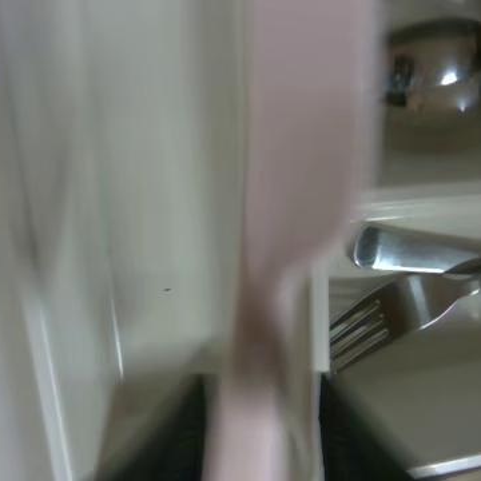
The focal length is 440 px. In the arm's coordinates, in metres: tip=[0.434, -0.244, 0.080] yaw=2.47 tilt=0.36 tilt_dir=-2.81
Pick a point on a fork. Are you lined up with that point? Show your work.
Fork: pixel (414, 299)
Going straight down, the gripper lands at: (221, 292)
Gap right in the image ≈ 0.085 m
Gap up in the image ≈ -0.006 m
Image right, in the arm's axes = (cos(yaw), sin(yaw)) = (cos(2.47), sin(2.47)) = (-0.783, 0.622)
Image up, in the arm's axes = (-sin(yaw), cos(yaw)) = (-0.622, -0.783)
Move = gap right * image right + gap up * image up = 0.085 * (-0.783, 0.622) + (-0.006) * (-0.622, -0.783) = (-0.063, 0.058) m
New position = tip + move = (0.434, -0.244) + (-0.063, 0.058) = (0.371, -0.186) m
Distance to move = sqrt((-0.063)^2 + 0.058^2) = 0.086 m
Lined up (within 0.02 m)? 0.086 >= 0.02, so no
